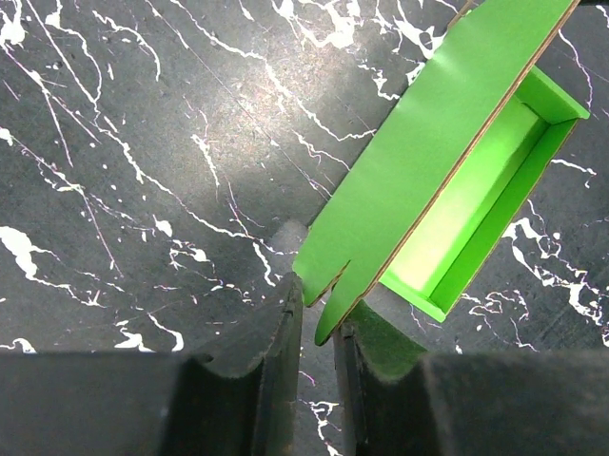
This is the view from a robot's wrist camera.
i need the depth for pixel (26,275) 8.1 inches
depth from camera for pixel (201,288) 8.5 inches
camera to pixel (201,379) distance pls 1.6 inches
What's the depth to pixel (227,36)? 7.9 inches
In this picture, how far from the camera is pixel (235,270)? 8.6 inches
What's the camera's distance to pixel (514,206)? 8.4 inches
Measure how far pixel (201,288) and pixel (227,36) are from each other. 5.0 inches
